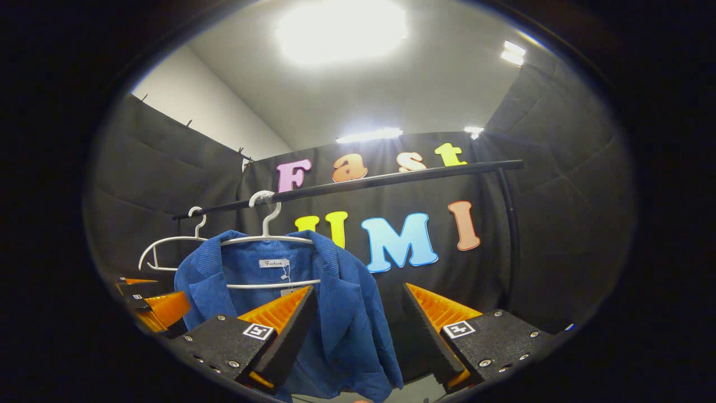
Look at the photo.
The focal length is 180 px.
true distance the spot at x=281, y=94 to the spot at x=248, y=122	0.55 meters
distance from camera to the spot at x=286, y=252	0.32 meters
closer one (the spot at x=374, y=106, the spot at x=281, y=94)	the spot at x=281, y=94
distance from camera to the spot at x=462, y=141	1.07 meters
nearest pick (the spot at x=363, y=81, the spot at x=364, y=103)	the spot at x=363, y=81
the spot at x=248, y=122 depth estimate	1.66 meters
